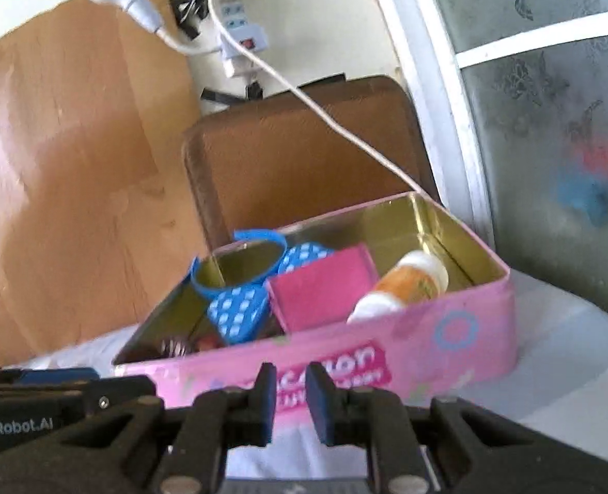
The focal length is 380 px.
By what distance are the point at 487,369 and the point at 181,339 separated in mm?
241

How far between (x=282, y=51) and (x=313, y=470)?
1.755 feet

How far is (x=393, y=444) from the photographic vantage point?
6.6cm

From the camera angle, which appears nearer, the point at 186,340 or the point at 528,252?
the point at 186,340

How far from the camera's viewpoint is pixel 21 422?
0.094 metres

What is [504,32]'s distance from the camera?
0.371 metres

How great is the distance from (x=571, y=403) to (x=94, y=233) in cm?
59.2

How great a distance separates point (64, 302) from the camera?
0.529 m

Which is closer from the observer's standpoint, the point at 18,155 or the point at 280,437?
the point at 280,437

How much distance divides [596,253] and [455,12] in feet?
1.205

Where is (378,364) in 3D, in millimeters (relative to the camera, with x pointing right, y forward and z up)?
(45, 220, -69)

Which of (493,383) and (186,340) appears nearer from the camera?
(493,383)

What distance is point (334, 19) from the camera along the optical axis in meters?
0.526

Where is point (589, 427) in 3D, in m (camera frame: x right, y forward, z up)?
(0.159, 0.152, -0.093)

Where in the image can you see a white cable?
(325,118)

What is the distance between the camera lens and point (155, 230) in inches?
21.20

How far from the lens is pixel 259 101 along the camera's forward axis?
518 mm

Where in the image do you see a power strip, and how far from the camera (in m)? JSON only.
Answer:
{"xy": [240, 32], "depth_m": 0.447}

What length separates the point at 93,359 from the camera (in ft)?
1.490
